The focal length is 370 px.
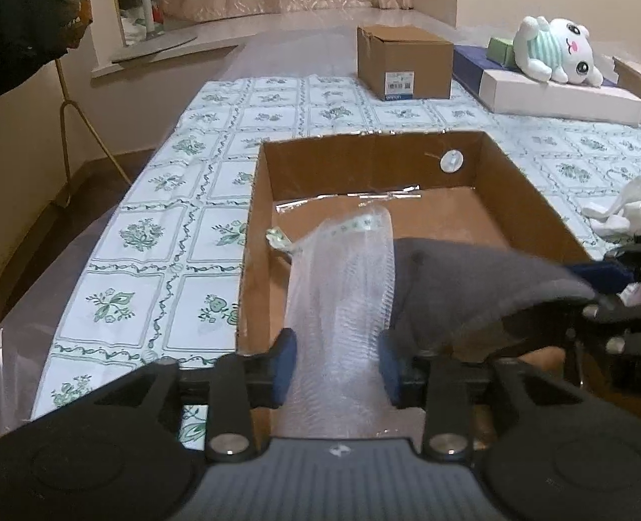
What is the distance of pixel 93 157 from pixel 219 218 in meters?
1.51

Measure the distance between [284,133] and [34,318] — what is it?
0.37 metres

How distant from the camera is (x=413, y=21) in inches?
50.49

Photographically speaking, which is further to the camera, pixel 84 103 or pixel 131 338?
pixel 84 103

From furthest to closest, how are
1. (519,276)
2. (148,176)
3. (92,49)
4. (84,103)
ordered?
1. (84,103)
2. (92,49)
3. (148,176)
4. (519,276)

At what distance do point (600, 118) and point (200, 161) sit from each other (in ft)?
2.18

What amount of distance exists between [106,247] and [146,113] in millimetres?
1301

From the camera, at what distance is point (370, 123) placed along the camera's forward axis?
0.48 m

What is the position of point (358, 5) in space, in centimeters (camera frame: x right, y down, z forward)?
(19.0, -138.5, 169.2)

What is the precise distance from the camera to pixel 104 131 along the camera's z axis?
1.38 m

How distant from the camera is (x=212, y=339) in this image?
24.6 centimetres

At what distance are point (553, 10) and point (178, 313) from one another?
1681 millimetres

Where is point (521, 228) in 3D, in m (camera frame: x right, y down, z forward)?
(0.163, -0.025, 0.273)

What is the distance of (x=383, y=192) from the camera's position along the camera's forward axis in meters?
0.35

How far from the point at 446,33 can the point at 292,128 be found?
36.26 inches

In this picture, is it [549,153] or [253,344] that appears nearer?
[253,344]

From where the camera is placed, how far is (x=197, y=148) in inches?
17.44

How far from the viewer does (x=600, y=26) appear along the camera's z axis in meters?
1.05

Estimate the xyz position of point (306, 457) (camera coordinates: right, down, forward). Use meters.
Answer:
(-0.003, 0.034, 0.058)

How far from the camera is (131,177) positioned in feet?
4.69

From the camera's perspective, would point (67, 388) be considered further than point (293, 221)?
No

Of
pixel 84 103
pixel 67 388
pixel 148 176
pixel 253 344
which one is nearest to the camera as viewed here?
pixel 253 344

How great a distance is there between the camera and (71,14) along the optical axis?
1.963ft
